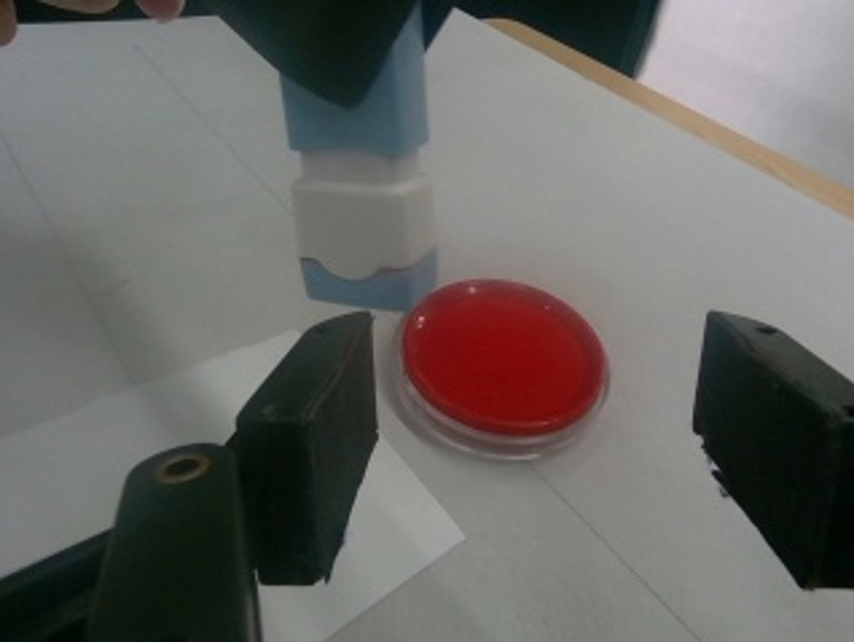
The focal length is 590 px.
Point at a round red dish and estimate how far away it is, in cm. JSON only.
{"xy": [500, 347], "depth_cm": 21.6}
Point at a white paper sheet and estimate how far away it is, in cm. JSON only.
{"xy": [9, 503], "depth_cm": 16.0}
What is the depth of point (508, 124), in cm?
38.6
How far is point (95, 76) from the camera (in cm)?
34.8
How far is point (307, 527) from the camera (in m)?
0.069
